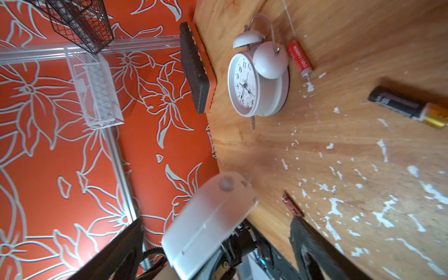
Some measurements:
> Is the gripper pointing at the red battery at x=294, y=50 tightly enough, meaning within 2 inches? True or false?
False.
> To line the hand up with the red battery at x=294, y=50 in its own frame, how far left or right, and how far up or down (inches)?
3.8 inches right, 3.6 inches up.
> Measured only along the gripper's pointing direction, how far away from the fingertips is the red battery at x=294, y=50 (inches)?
~6.6 inches.
